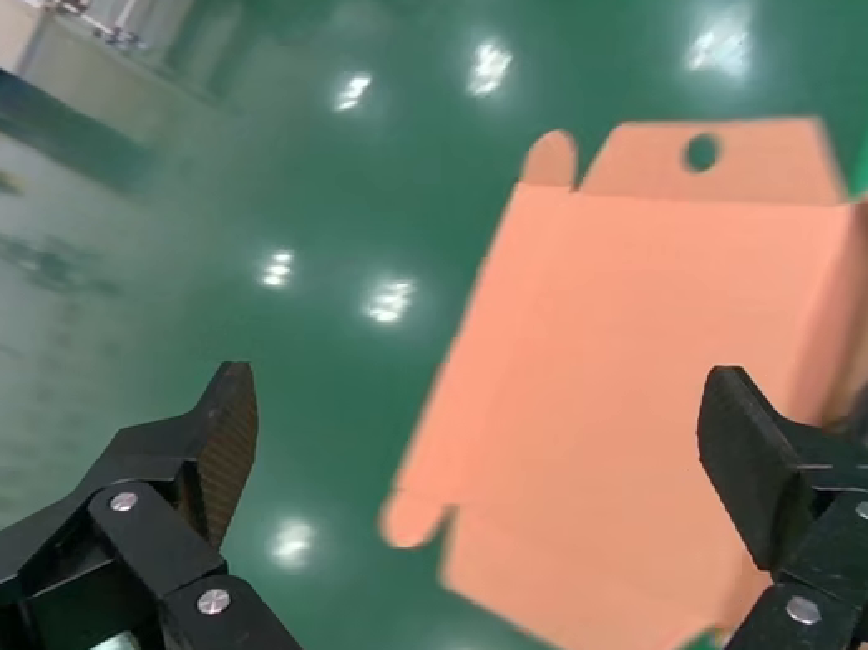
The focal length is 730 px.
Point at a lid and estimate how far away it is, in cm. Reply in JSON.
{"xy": [663, 387], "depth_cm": 42.1}
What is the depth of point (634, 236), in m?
0.468
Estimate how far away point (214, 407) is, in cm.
13.6
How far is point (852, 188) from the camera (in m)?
0.405
